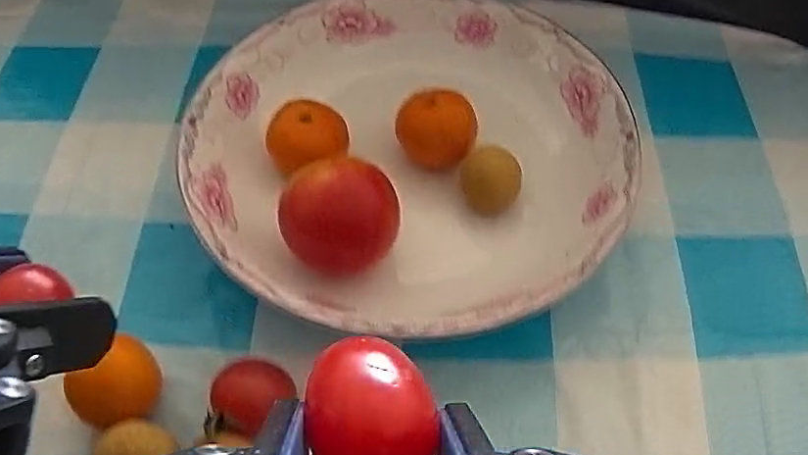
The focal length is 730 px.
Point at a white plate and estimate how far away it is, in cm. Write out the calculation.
Location: (456, 273)
Opposite edges: (179, 149), (639, 177)
Size in pixels = sqrt((639 - 179)^2 + (177 - 149)^2) = 461 px
Physical size: about 17.7 cm
Depth = focal length * physical size / size in pixels = 730 * 17.7 / 461 = 28.0 cm
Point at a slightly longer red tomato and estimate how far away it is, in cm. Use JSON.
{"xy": [369, 406], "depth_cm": 13.2}
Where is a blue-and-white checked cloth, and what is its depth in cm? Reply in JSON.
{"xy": [750, 330], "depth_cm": 25.4}
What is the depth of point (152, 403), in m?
0.240
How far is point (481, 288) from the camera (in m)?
0.261
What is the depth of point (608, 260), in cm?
27.8
